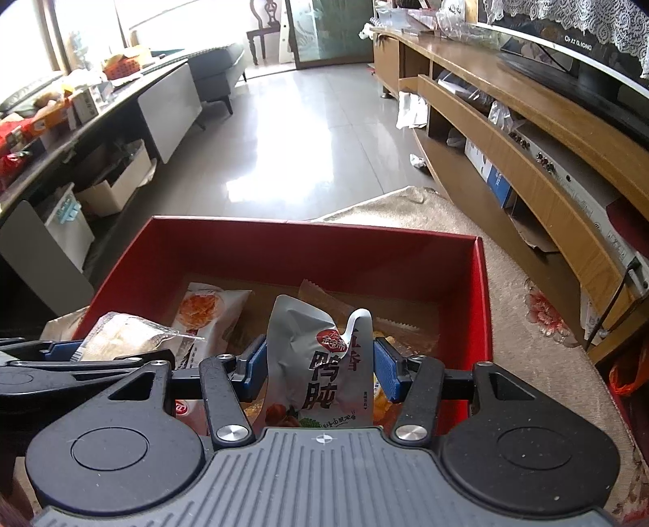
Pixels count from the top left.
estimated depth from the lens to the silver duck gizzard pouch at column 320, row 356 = 12.7 cm
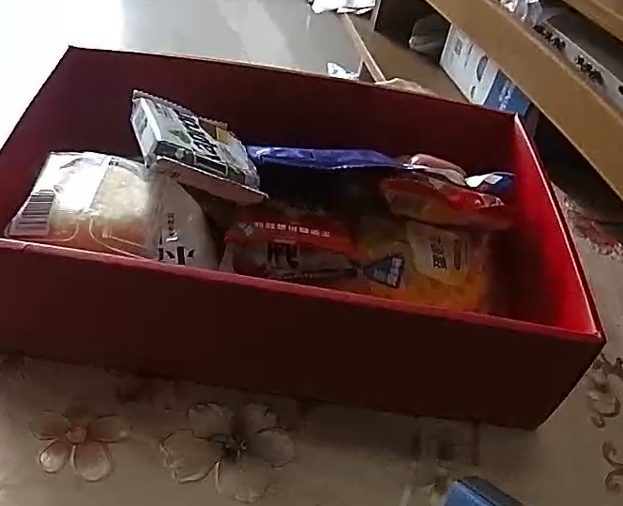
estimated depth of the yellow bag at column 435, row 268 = 33.3 cm
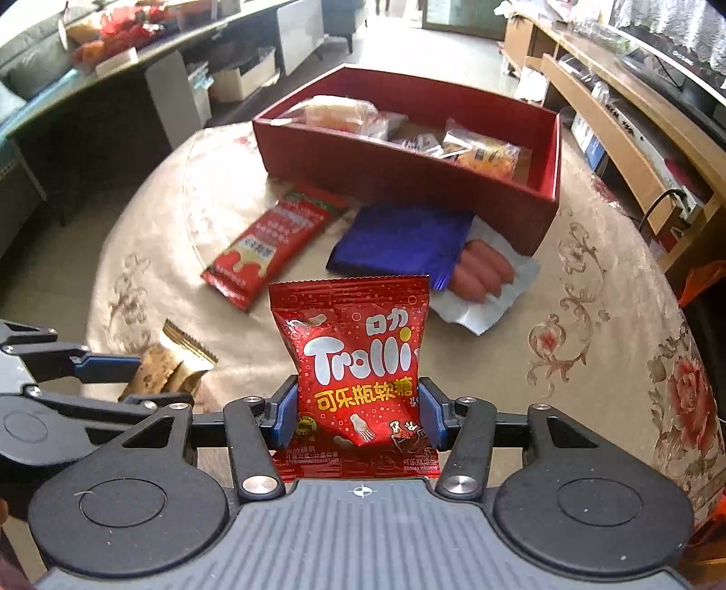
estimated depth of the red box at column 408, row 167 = 24.3 cm
